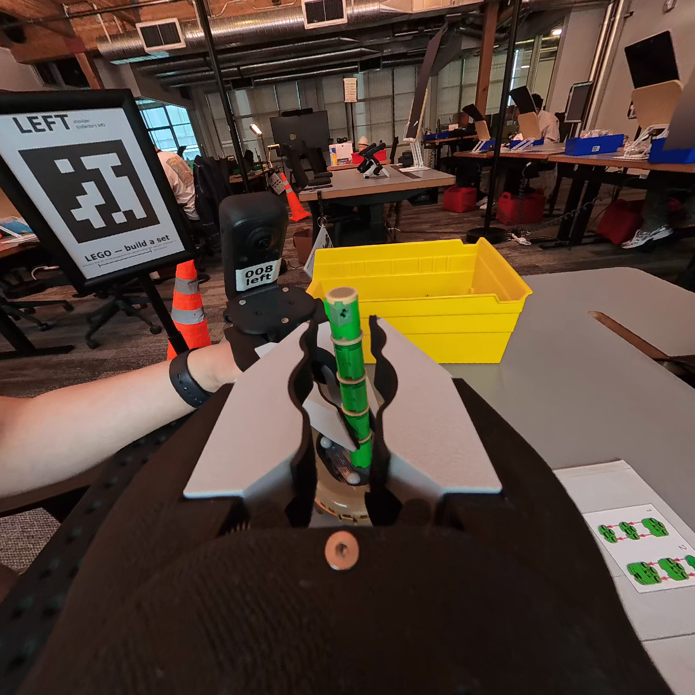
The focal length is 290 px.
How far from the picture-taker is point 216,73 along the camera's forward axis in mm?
2036

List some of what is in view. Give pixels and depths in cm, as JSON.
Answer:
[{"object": "framed sign", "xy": [86, 188], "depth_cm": 54.0}, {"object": "stalk", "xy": [349, 379], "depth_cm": 16.2}, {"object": "yellow bin", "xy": [413, 300], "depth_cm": 32.2}]

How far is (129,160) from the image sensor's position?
563 mm

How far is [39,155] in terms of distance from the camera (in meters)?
0.49

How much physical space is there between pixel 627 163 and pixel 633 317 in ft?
6.54

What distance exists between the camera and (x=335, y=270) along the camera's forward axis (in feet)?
1.71

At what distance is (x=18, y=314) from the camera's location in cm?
226.1

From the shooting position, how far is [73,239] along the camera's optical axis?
1.825ft

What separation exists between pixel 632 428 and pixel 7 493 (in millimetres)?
618

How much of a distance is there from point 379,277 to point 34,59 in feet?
26.13

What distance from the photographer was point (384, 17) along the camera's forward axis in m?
4.69

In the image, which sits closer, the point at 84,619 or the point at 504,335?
the point at 84,619

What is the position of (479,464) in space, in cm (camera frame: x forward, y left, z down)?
(6.8, -3.1, 2.7)

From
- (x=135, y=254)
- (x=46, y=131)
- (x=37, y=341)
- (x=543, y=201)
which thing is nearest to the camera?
(x=46, y=131)

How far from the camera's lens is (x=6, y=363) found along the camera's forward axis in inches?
77.44

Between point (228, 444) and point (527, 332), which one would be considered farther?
point (527, 332)

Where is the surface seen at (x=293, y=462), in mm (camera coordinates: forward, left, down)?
(70, 13, 27)

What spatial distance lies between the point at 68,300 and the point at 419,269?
11.770 ft
